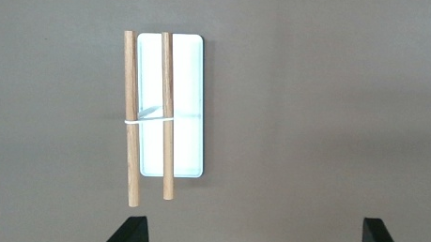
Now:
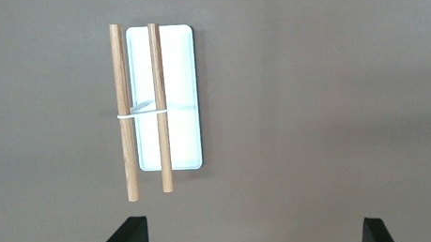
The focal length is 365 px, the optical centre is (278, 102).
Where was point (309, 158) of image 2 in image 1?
[309, 174]
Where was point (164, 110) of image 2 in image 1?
[171, 118]
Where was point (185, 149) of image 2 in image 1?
[187, 157]
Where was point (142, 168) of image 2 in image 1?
[142, 173]
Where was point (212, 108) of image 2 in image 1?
[217, 118]
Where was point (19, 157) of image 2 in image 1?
[19, 153]
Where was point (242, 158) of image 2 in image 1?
[243, 170]
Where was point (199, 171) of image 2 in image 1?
[199, 179]
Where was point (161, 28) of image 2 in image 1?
[174, 37]
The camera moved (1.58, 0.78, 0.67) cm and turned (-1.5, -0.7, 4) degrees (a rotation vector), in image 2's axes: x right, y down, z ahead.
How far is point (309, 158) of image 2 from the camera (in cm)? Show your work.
In image 1: (309, 174)
Lens distortion: small
Without the rotation = (309, 174) rotated by (1.5, 0.7, -4) degrees = (318, 162)
Shift in x = 318 - 309 = 9 px, too small to triangulate
Depth by eye ≈ 62.9 cm
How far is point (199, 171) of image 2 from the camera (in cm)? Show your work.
In image 1: (199, 179)
Lens distortion: small
Without the rotation = (199, 179) rotated by (1.5, 0.7, -4) degrees = (209, 174)
Shift in x = 209 - 199 = 10 px
Pixels from centre = 209 - 278 = -69 px
Depth = (focal length × move right - pixels from centre × move ahead) / shift = (365 × 1.58 - (-69) × 0.67) / 10 = (576.7 - (-46.23)) / 10 = 622.93 / 10 = 62.3 cm
